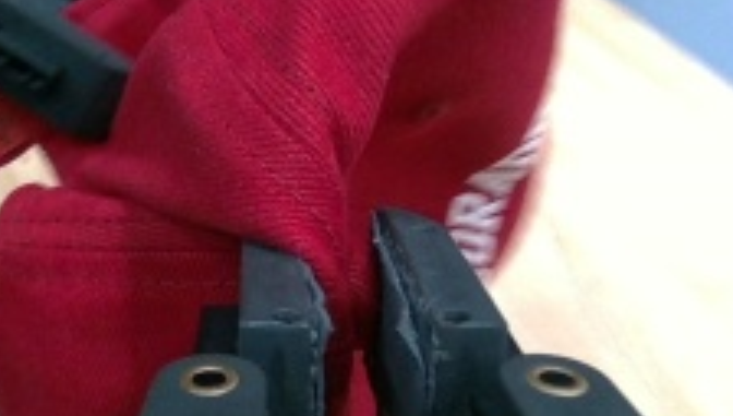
1. The fabric located at (345,306) to point (292,355), how far?
1.8 cm
2. Point (692,86) to point (505,348), how far?
49.9 cm
3. The red cap located at (338,44) to point (273,4), how far?
1.1 cm
4. Point (299,47) to point (273,126), how far?
1.1 cm
